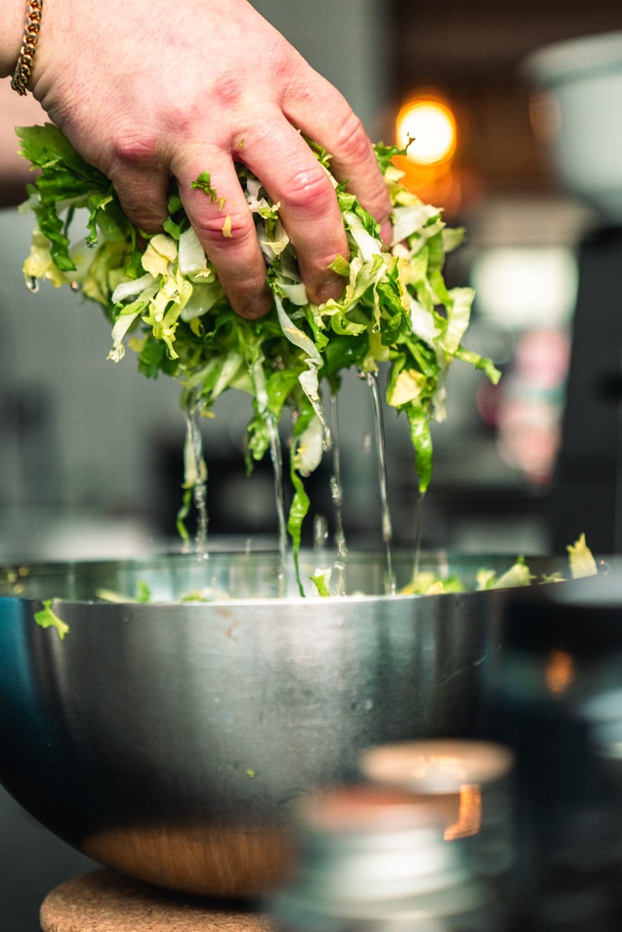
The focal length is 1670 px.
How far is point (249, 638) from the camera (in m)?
0.491
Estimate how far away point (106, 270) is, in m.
0.619
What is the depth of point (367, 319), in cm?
58.0
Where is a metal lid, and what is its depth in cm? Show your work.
Location: (373, 810)
Edges: (298, 810), (457, 810)
Size in pixels = 457 - 298 = 159 px
Actual size ≈ 4.8 cm
Distance = focal length · actual size / size in pixels = 1670 · 4.8 / 159 = 50.4 cm
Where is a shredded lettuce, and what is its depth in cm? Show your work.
Location: (281, 340)
Edges: (24, 206), (498, 377)
Size in pixels = √((498 - 24)² + (377 - 206)²) = 504 px
Actual size ≈ 18.1 cm
Distance = focal length · actual size / size in pixels = 1670 · 18.1 / 504 = 60.0 cm
